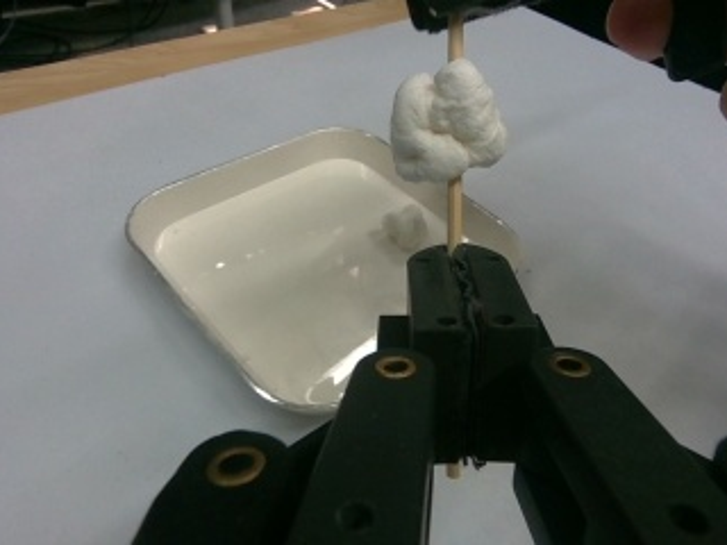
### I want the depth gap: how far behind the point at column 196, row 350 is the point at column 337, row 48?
about 20.9 cm

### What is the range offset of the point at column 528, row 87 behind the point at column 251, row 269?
about 15.8 cm

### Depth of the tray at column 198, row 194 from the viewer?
about 26.5 cm

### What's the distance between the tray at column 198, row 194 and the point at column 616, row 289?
about 22.6 cm

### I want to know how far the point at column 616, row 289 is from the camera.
about 25.2 cm

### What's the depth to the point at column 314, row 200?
about 28.1 cm

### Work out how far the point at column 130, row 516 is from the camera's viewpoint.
about 16.8 cm

